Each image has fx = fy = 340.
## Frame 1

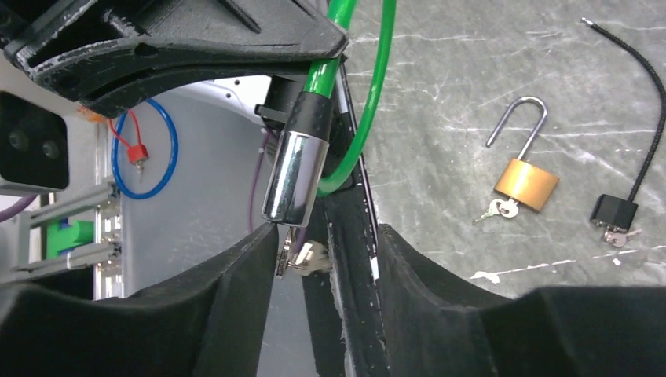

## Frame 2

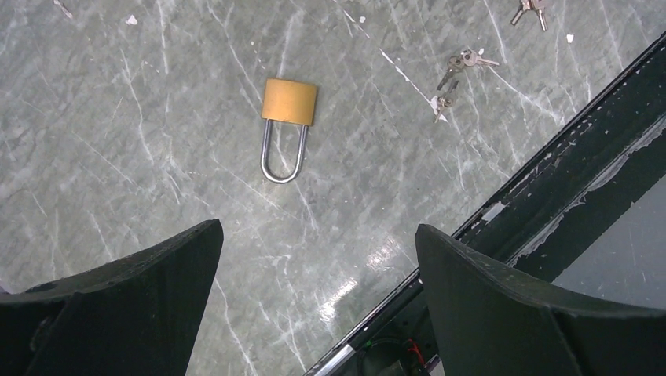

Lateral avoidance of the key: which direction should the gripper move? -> Left
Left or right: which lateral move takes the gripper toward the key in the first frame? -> Right
